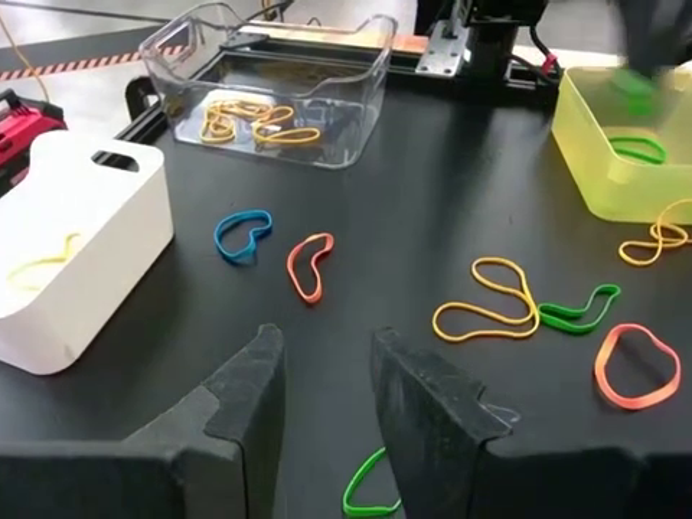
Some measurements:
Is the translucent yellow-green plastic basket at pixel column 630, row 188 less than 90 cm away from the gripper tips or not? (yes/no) Yes
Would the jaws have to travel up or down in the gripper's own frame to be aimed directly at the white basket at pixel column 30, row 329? Down
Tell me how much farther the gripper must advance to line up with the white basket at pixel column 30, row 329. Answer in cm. 16.9 cm
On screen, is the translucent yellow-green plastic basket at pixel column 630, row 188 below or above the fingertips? Above
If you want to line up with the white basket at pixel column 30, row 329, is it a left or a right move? Left
